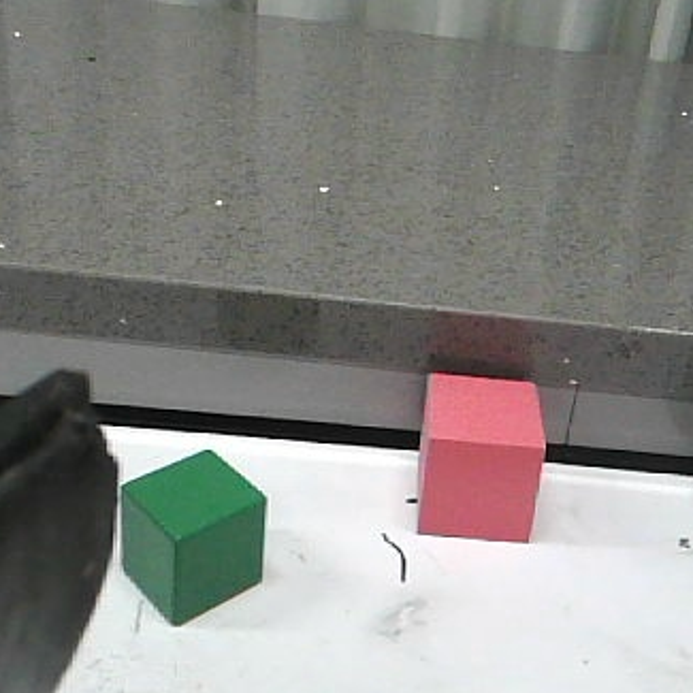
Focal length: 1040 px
Answer true or false: the green cube located at column 192, row 519 is to the left of the pink cube located at column 482, row 450.
Answer:
true
From the viewpoint of someone facing the lens, which side is the green cube located at column 192, row 519 on when compared to the pink cube located at column 482, row 450, left or right?
Answer:
right
